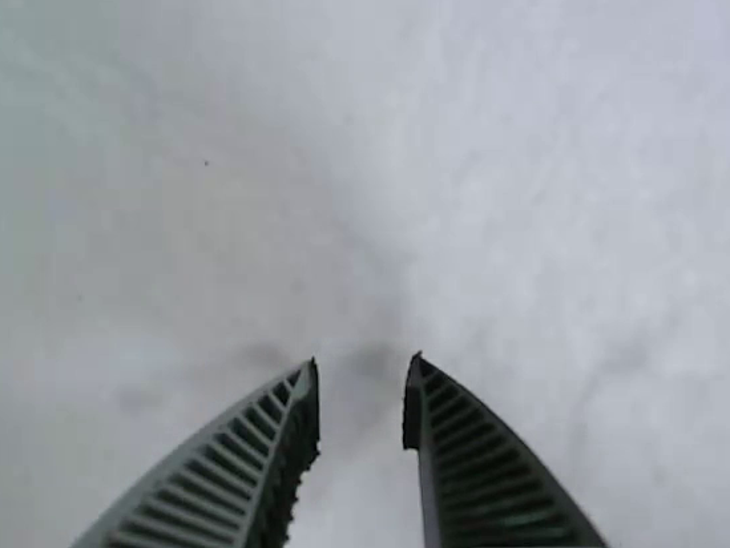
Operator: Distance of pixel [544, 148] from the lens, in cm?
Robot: 12.6
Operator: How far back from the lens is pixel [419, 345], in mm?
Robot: 131
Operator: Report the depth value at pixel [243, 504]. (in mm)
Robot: 87
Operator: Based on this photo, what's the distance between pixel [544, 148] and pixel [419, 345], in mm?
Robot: 49
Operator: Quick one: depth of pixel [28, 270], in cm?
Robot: 12.6
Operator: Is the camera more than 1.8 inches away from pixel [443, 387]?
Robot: Yes.
